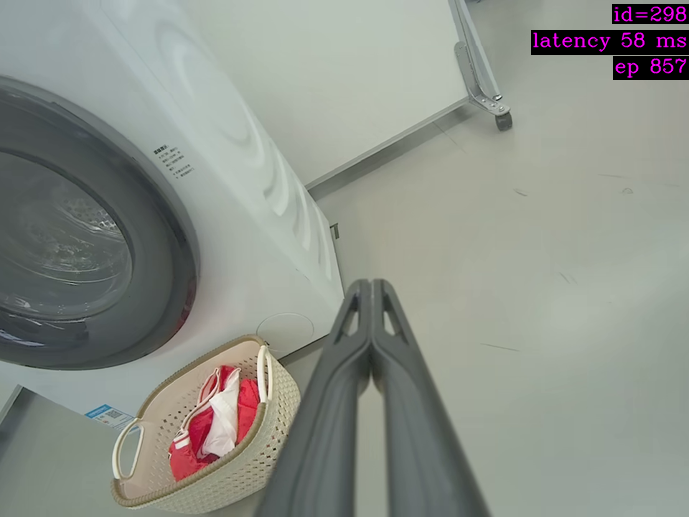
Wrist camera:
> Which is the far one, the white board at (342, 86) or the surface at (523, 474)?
the white board at (342, 86)
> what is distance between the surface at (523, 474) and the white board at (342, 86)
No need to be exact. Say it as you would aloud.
one hundred centimetres
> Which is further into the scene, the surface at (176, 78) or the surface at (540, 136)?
the surface at (540, 136)
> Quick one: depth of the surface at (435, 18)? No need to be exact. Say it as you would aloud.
ninety-five centimetres
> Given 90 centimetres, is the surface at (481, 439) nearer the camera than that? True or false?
true
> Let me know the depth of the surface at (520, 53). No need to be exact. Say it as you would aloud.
one hundred twenty-nine centimetres
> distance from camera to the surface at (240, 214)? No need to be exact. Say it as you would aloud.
fifty-five centimetres
